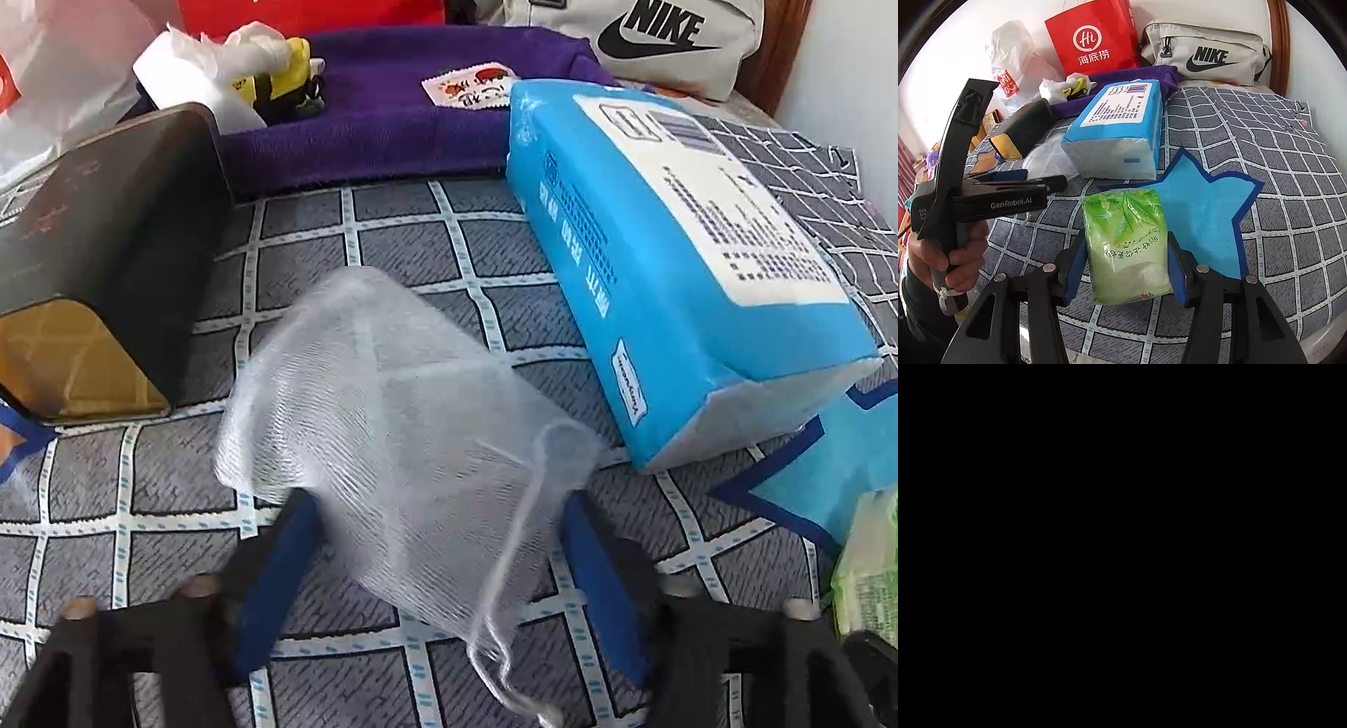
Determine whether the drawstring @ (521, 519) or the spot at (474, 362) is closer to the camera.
The drawstring @ (521, 519) is closest.
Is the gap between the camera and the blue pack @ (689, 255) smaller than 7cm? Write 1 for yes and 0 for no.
0
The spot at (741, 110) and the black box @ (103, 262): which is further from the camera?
Looks like the spot at (741, 110).
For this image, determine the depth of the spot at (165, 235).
The depth is 12.3cm.
